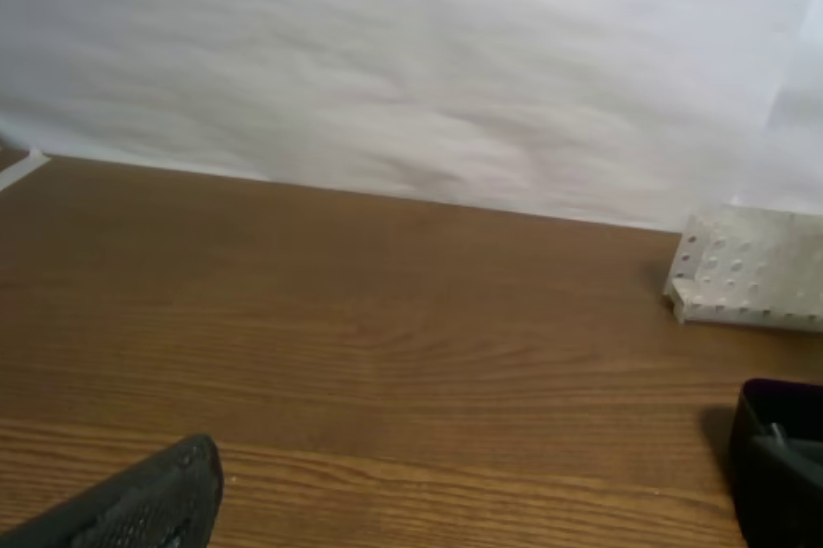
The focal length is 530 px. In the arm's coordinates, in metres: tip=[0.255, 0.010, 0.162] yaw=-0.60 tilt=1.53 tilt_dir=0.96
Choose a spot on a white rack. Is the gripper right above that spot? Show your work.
White rack: pixel (771, 270)
Where the gripper would land: below the picture
Error right in the picture ≈ 0.251 m
Error up in the picture ≈ 0.345 m
Picture right, in the arm's axes = (cos(yaw), sin(yaw)) = (cos(-0.60), sin(-0.60)) = (0.825, -0.565)
Picture up, in the arm's axes = (-sin(yaw), cos(yaw)) = (0.565, 0.825)
Move = error right × picture right + error up × picture up = 0.251 × (0.825, -0.565) + 0.345 × (0.565, 0.825) = (0.402, 0.143) m
Goal = tip + move = (0.255, 0.010) + (0.402, 0.143) = (0.657, 0.153) m
Length of the move = √(0.402² + 0.143²) = 0.427 m
Lined up (within 0.02 m)? 0.427 ≥ 0.02, so no
